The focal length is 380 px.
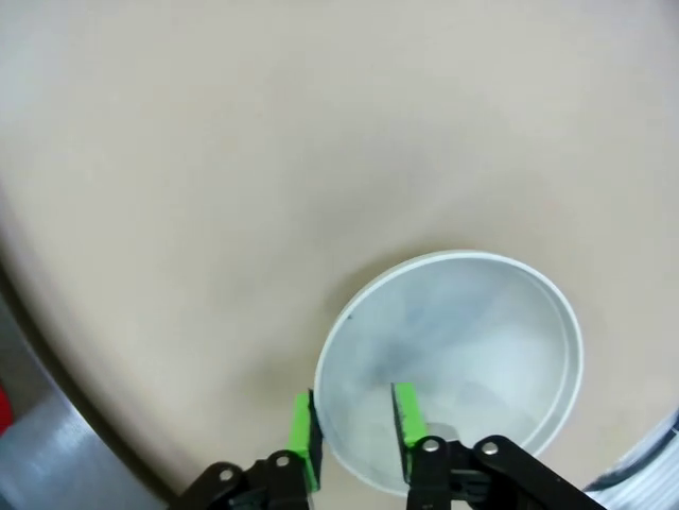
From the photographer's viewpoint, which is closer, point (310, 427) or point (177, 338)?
point (310, 427)

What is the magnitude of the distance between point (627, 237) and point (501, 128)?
0.111 m

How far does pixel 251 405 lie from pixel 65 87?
0.189m

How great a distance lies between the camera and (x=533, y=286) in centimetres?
14.5

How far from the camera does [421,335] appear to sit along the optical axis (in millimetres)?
161

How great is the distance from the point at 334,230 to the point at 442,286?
0.181ft

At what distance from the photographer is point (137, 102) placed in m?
0.154

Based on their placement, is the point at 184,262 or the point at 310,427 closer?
the point at 310,427

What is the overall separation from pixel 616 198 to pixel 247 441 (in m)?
0.251

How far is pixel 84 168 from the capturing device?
0.156 m

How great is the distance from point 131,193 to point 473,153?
6.48 inches

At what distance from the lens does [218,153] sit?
0.164m

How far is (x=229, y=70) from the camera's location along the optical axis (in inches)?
6.33

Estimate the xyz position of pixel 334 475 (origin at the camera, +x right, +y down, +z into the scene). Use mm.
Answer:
(2, 115, 188)

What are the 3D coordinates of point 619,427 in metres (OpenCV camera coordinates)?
(0.214, 0.122, 0.210)

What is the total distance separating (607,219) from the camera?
0.606 ft

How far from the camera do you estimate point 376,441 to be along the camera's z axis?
15.1 cm

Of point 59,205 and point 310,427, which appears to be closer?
point 310,427

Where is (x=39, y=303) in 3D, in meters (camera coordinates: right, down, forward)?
(-0.156, 0.021, 0.164)

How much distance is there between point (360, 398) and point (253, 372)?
0.178 feet

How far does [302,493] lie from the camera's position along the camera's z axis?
8.5 cm
